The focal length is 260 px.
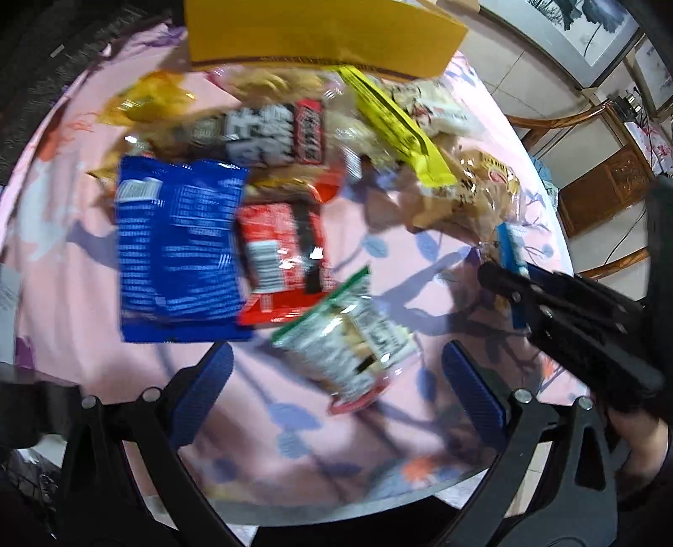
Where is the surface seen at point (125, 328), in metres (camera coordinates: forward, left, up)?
(0.127, 0.141, -0.041)

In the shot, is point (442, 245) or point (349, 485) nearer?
point (349, 485)

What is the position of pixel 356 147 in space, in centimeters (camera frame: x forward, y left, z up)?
(14.7, -1.3, 7.4)

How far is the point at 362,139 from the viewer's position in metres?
0.148

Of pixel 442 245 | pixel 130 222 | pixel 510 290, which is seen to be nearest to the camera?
pixel 130 222

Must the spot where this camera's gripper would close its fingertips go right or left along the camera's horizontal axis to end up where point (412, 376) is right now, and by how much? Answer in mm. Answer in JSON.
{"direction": "right", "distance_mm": 52}

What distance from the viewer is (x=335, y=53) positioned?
22.8 cm

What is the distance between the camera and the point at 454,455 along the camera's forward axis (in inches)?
5.57

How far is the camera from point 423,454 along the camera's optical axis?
0.138 meters

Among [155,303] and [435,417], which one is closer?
[155,303]

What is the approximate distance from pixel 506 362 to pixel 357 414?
139mm

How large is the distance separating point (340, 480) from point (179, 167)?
22.0cm

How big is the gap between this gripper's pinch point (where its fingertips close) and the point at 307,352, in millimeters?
17

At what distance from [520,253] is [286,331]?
0.503 ft

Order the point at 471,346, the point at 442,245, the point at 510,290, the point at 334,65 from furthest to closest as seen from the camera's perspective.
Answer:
the point at 334,65
the point at 442,245
the point at 471,346
the point at 510,290

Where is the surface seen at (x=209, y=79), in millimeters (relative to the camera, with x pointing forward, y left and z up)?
(141, 97, 145)

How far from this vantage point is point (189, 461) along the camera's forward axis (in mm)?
108

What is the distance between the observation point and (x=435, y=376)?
16.1cm

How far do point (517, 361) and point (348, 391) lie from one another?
0.164m

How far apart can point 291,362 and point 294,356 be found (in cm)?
1.4

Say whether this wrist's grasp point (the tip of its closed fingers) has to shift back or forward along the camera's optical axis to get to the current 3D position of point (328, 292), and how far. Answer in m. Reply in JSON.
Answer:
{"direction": "forward", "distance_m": 0.021}

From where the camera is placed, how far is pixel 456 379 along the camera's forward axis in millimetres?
93

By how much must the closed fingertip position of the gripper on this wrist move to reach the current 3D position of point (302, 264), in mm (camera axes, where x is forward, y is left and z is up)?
(16, 19, 37)

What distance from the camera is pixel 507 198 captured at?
19.3 centimetres

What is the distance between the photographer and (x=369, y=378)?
0.453ft

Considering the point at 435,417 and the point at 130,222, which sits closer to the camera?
the point at 130,222

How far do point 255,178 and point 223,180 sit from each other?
2.4 cm
